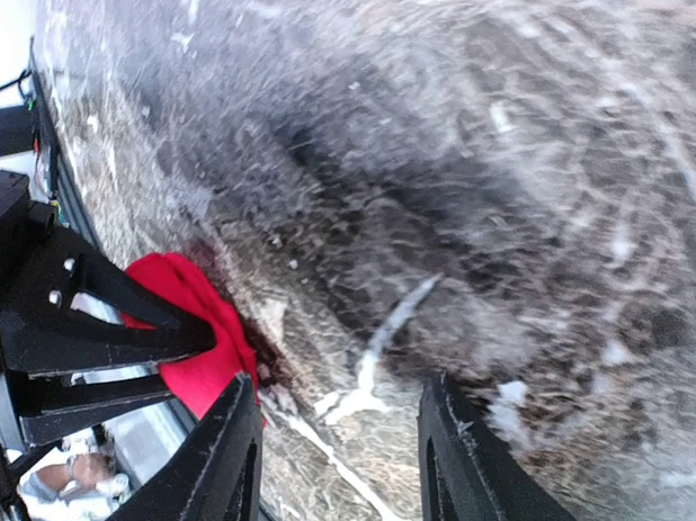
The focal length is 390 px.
(1) Can you tell if the surface at column 382, row 420 is closer to the camera than the surface at column 252, row 455?
Solution: no
(2) Compute the depth of the surface at column 130, row 403 in camera coordinates. No need to be exact.
Solution: ~5 inches
(3) how far away is the surface at column 640, row 95 from the camera in this shot
No need to be exact.
Solution: ~2 inches
(4) Please tell me the depth of the surface at column 284, row 351 as seen from the camera. No need to be exact.
Solution: ~5 inches
